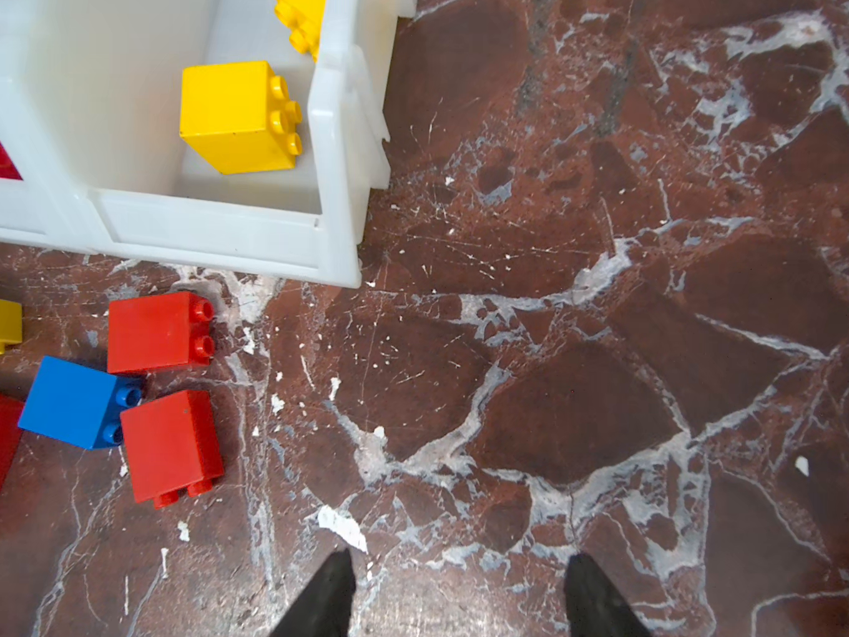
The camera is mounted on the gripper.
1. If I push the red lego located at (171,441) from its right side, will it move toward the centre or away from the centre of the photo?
away from the centre
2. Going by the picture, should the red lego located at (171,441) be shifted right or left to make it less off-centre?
right
